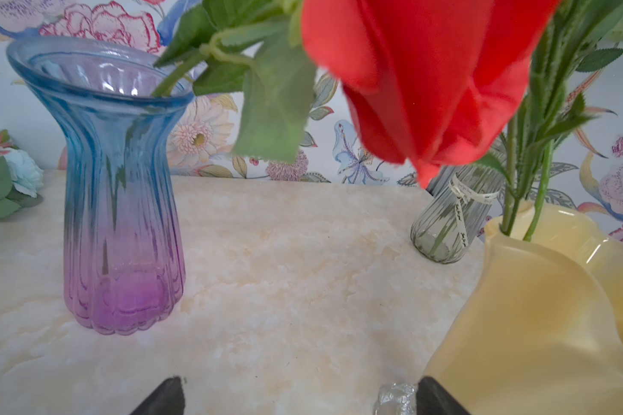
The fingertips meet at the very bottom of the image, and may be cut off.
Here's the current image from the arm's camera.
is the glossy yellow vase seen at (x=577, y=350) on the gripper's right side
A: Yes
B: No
A
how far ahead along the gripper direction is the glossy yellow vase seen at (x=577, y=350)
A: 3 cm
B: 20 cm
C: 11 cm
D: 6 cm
A
